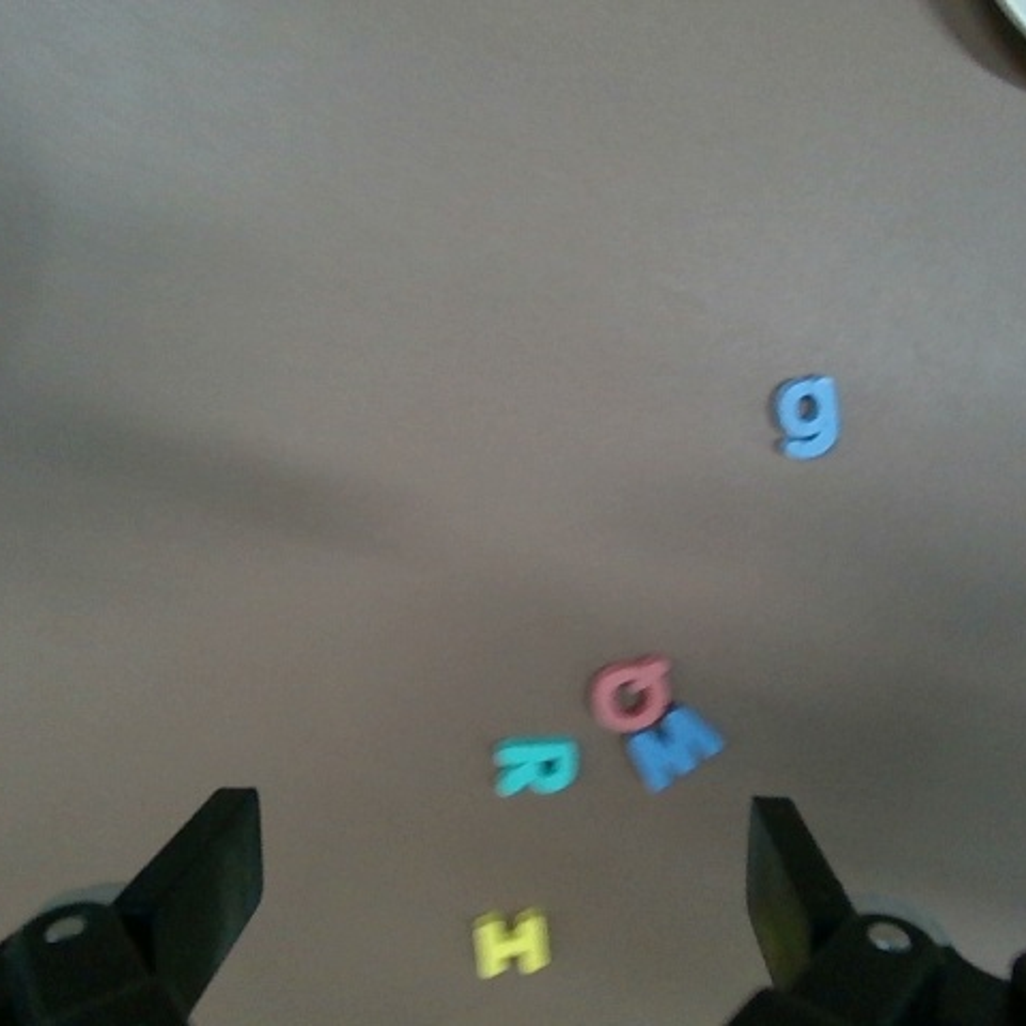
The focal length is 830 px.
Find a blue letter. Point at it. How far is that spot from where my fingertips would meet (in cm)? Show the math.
Where the fingertips would meet: pixel (506, 835), depth ≈ 16.4 cm
Blue letter: pixel (667, 749), depth ≈ 38.4 cm
Forward = object depth − fingertip depth = 38.4 − 16.4 = 22.0 cm
Right of the fingertips ≈ 6.1 cm
Down from the fingertips ≈ 4.3 cm
Straight-line distance = √(forward² + right² + down²) = √(22.0² + 6.1² + 4.3²) = 23.2 cm
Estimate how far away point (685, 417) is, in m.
0.350
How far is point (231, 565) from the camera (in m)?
0.350
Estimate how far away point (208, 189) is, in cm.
31.1
